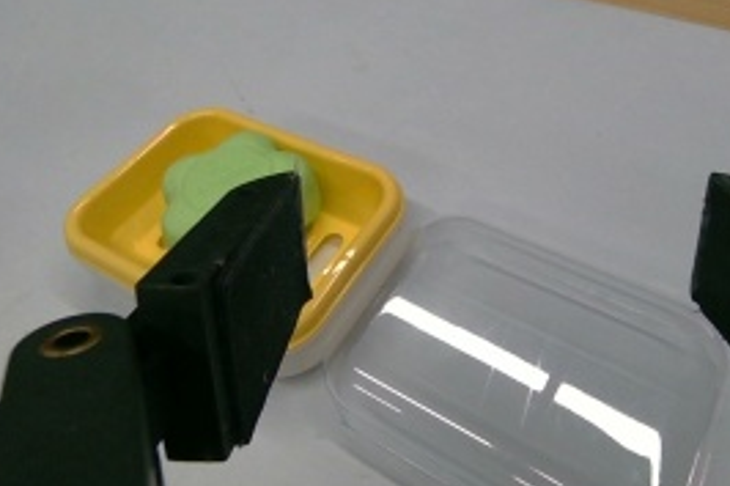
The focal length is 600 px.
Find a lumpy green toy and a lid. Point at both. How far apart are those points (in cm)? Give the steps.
Lumpy green toy: pixel (245, 157), depth ≈ 25.1 cm
Lid: pixel (525, 377), depth ≈ 22.6 cm
Offset in the image plane ≈ 14.2 cm
Depth offset = 25.1 − 22.6 = 2.5 cm
Total distance = √(offset in the image plane² + depth offset²) = √(14.2² + 2.5²) = 14.4 cm
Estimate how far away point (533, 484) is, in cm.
20.0
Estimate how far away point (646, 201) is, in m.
0.278
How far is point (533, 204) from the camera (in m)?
0.281
